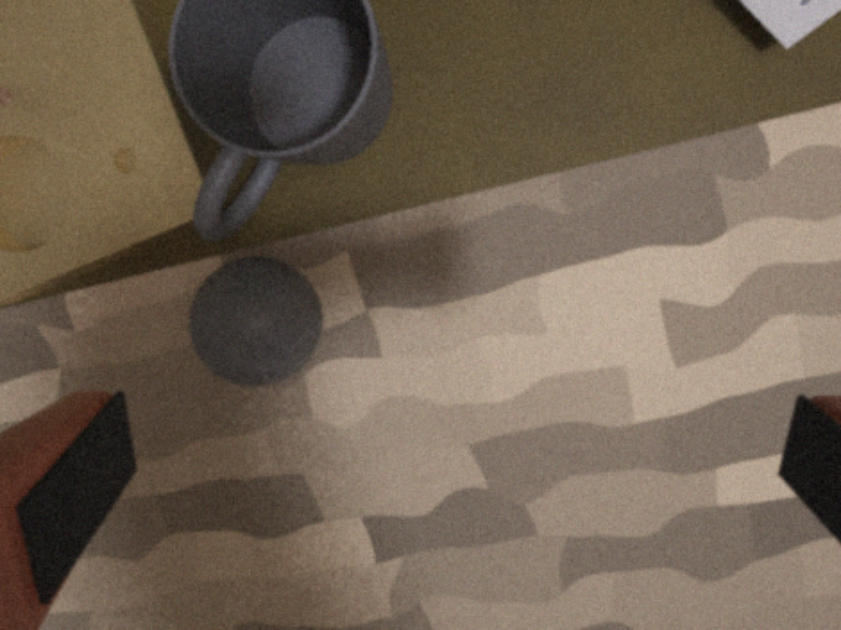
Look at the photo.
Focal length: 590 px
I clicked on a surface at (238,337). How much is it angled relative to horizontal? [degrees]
around 7 degrees
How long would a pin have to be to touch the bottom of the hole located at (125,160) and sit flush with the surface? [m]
around 0.009 m
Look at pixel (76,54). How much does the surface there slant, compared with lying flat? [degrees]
around 0 degrees
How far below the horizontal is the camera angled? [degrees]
around 80 degrees
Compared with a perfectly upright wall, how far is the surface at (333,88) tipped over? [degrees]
around 90 degrees
